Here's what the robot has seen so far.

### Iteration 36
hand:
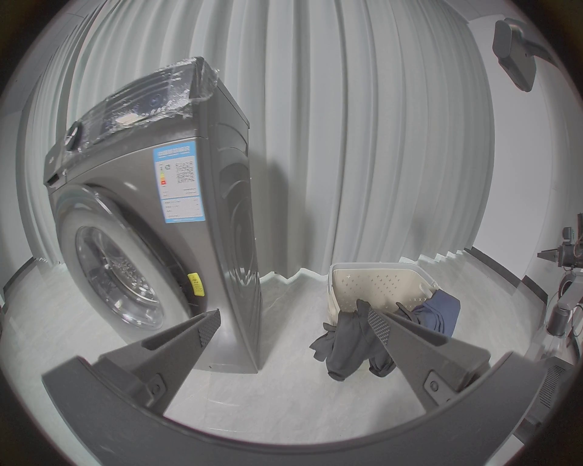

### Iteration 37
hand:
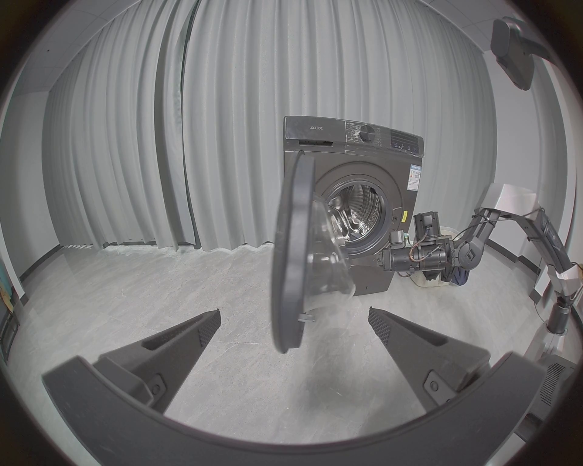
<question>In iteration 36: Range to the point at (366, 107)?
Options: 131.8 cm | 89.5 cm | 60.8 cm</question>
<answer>60.8 cm</answer>
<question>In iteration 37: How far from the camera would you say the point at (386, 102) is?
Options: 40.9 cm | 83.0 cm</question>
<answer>83.0 cm</answer>
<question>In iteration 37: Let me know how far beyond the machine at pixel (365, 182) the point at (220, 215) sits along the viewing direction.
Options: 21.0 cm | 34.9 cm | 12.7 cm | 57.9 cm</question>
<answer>57.9 cm</answer>
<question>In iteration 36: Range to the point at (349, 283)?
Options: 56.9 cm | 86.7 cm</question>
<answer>56.9 cm</answer>
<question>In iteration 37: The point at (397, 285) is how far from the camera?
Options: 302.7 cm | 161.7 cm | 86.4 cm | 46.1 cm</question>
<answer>86.4 cm</answer>
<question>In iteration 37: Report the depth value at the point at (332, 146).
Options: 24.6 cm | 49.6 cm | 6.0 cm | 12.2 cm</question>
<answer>49.6 cm</answer>
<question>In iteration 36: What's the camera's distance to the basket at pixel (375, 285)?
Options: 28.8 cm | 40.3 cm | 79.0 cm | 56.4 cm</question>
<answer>56.4 cm</answer>
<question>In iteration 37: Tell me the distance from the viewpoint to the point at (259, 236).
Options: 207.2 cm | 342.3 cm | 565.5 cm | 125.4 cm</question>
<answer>125.4 cm</answer>
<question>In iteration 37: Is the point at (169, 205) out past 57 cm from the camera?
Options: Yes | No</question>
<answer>Yes</answer>
